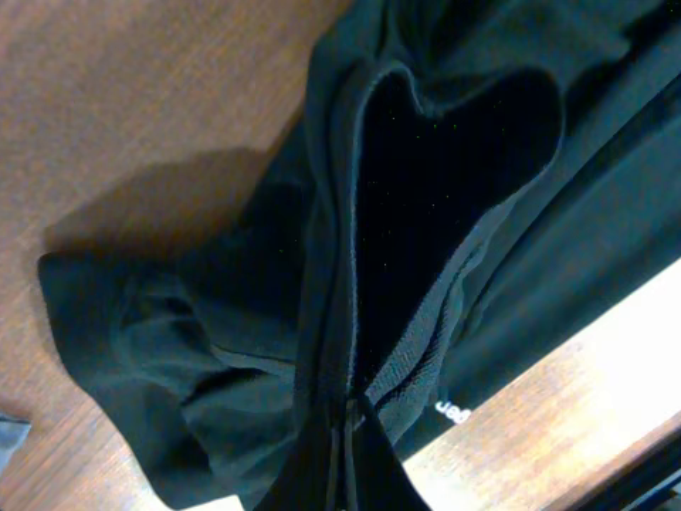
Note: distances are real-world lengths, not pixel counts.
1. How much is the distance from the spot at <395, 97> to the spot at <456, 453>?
~26.8 centimeters.
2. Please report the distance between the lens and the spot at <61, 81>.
~21.7 centimeters.
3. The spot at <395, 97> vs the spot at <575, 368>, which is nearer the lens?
The spot at <395, 97>.
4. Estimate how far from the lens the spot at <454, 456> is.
~33.6 centimeters.
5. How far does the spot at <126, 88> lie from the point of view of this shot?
~22.2 centimeters.
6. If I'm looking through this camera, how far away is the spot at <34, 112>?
~22.1 centimeters.
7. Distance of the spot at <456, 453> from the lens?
~33.5 centimeters.
